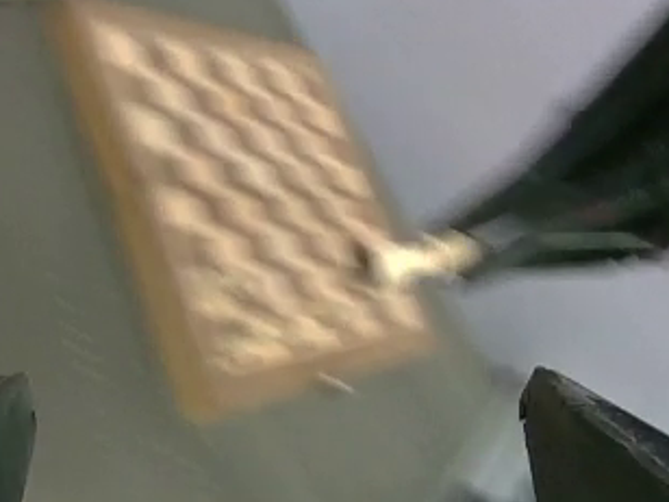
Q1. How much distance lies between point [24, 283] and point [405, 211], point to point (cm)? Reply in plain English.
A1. roughly 45.9 cm

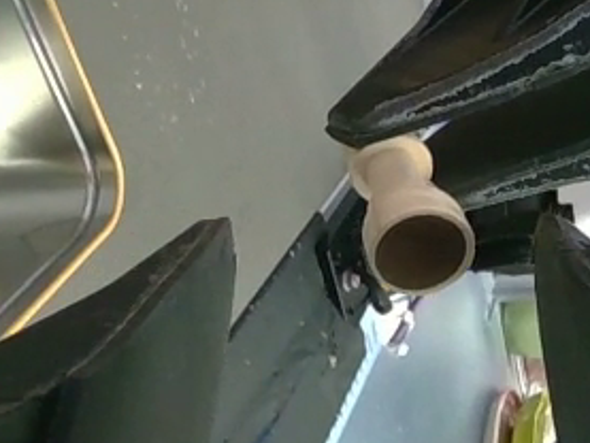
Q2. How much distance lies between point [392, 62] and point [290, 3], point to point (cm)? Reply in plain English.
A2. roughly 35.8 cm

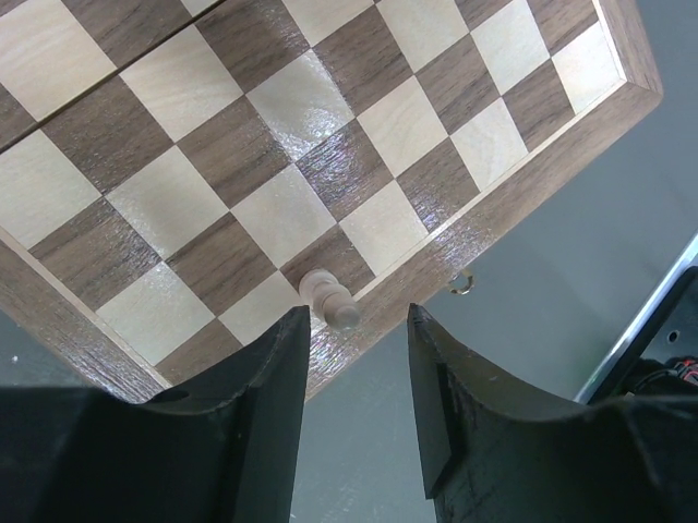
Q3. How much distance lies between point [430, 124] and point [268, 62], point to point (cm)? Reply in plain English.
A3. roughly 6.9 cm

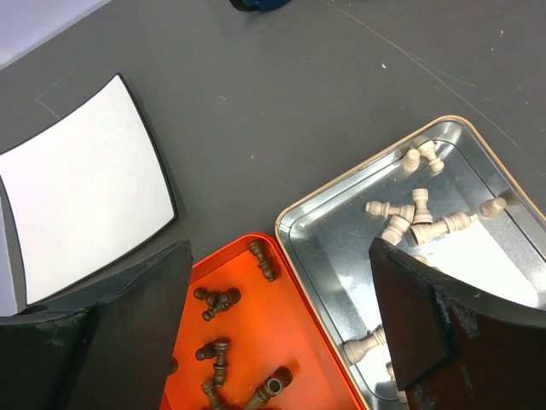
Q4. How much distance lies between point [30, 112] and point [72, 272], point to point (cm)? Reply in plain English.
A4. roughly 26.5 cm

